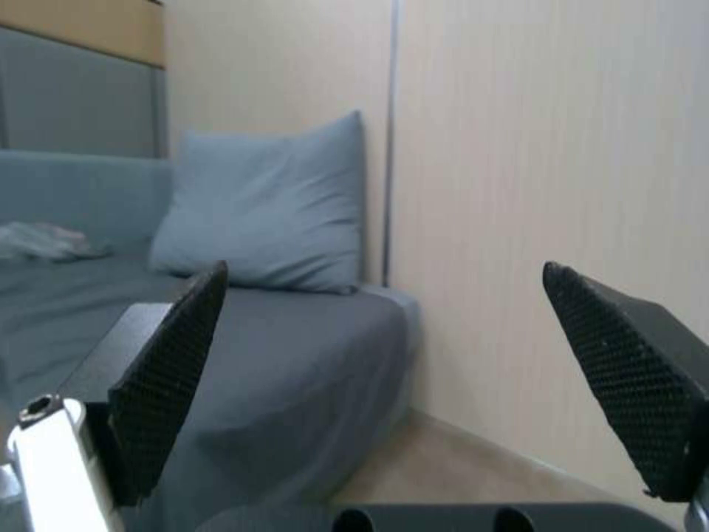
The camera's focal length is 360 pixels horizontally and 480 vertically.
1. Relative to the camera, is the pillow at (x=266, y=207) nearer than the spot at (x=81, y=60)? (Y/N)
Y
2. If you measured from the camera, would the spot at (x=193, y=134) or the spot at (x=435, y=159) be closer? Answer in a sentence.
Of the two, the spot at (x=193, y=134) and the spot at (x=435, y=159), the one nearest the camera is the spot at (x=435, y=159).
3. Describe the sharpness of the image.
Soft and slightly blurry.
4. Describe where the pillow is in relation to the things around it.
The pillow is on the bed, leaning against the pale wall panel.
5. closer one? the spot at (x=670, y=88) / the spot at (x=74, y=153)
Answer in a sentence.
Between the spot at (x=670, y=88) and the spot at (x=74, y=153), the one more in the foreground is the spot at (x=670, y=88).
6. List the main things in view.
A bed with a dark grey sheet, a grey-blue pillow, a crumpled cloth, pale wall panels, the floor and two black gripper fingers.
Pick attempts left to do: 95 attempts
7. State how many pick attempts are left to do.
95 attempts
